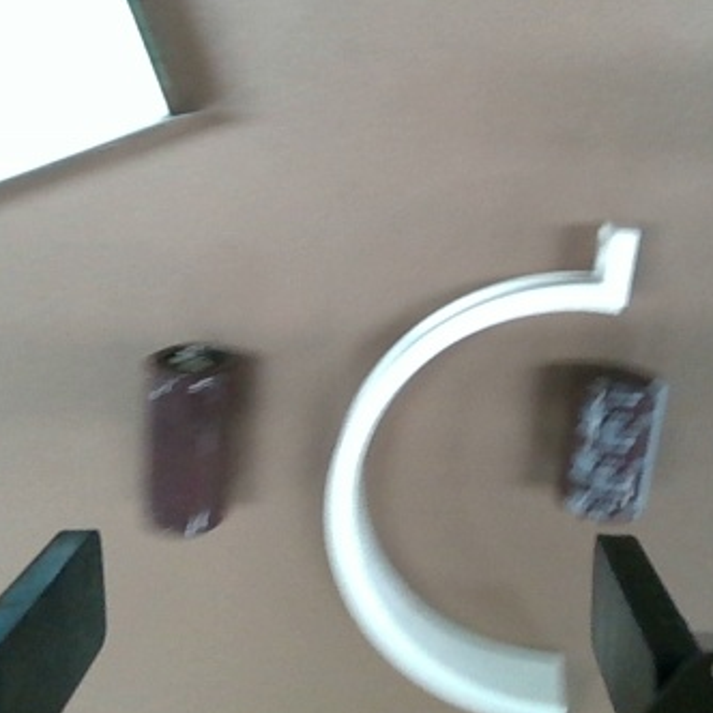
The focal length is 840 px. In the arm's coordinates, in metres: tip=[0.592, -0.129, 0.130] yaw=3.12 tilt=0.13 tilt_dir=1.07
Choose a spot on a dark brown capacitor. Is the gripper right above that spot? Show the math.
Dark brown capacitor: pixel (194, 374)
Going straight down, the gripper lands at: (388, 386)
Gap right in the picture ≈ -0.066 m
Gap up in the picture ≈ 0.002 m
Picture right, in the arm's axes = (cos(yaw), sin(yaw)) = (cos(3.12), sin(3.12)) = (-1.000, 0.022)
Picture up, in the arm's axes = (-sin(yaw), cos(yaw)) = (-0.022, -1.000)
Move = gap right × picture right + gap up × picture up = -0.066 × (-1.000, 0.022) + 0.002 × (-0.022, -1.000) = (0.066, -0.003) m
Target = tip + move = (0.592, -0.129) + (0.066, -0.003) = (0.658, -0.132) m
Length of the move = √(0.066² + (-0.003)²) = 0.066 m
Lined up (within 0.02 m)? 0.066 ≥ 0.02, so no
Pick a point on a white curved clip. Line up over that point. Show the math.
White curved clip: pixel (505, 684)
Going straight down, the gripper lands at: (388, 386)
Gap right in the picture ≈ 0.040 m
Gap up in the picture ≈ -0.121 m
Picture right, in the arm's axes = (cos(yaw), sin(yaw)) = (cos(3.12), sin(3.12)) = (-1.000, 0.022)
Picture up, in the arm's axes = (-sin(yaw), cos(yaw)) = (-0.022, -1.000)
Move = gap right × picture right + gap up × picture up = 0.040 × (-1.000, 0.022) + (-0.121) × (-0.022, -1.000) = (-0.037, 0.122) m
Target = tip + move = (0.592, -0.129) + (-0.037, 0.122) = (0.555, -0.007) m
Length of the move = √((-0.037)² + 0.122²) = 0.127 m
Already lined up (within 0.02 m)? 0.127 ≥ 0.02, so no
